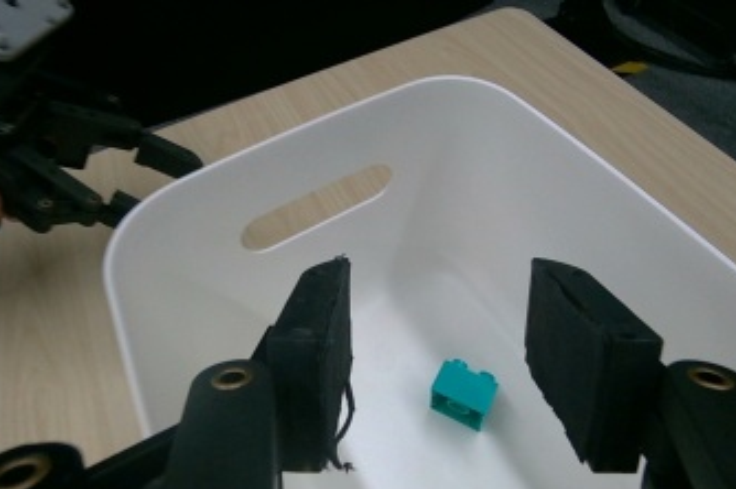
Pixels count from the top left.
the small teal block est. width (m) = 0.031
